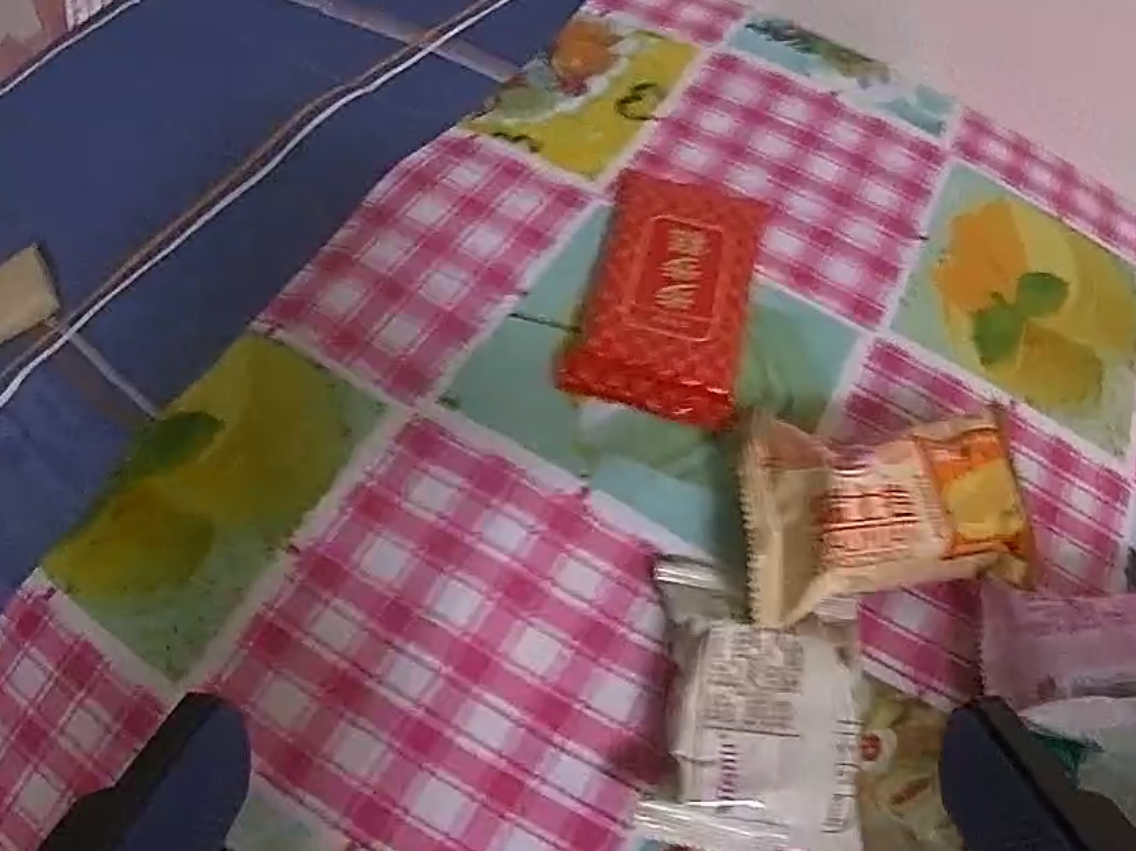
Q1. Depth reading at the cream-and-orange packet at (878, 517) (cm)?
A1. 22.3 cm

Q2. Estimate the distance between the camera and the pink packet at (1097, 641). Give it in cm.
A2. 21.4 cm

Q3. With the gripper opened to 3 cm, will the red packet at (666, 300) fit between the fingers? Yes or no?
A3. no

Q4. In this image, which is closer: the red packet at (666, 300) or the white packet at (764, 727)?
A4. the white packet

